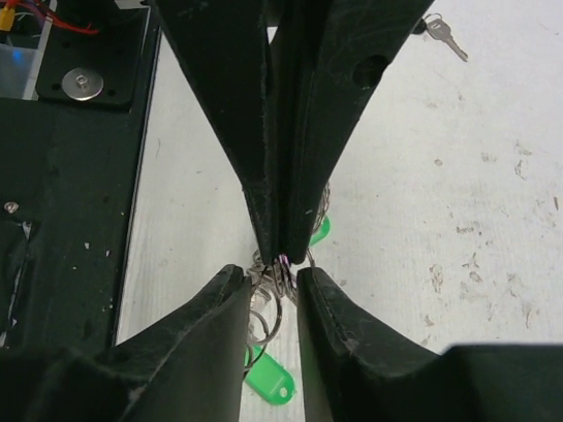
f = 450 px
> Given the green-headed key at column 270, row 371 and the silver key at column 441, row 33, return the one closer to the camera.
the green-headed key
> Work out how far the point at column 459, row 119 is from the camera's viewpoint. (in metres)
~0.401 m
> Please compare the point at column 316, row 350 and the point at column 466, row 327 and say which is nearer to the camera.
the point at column 316, row 350
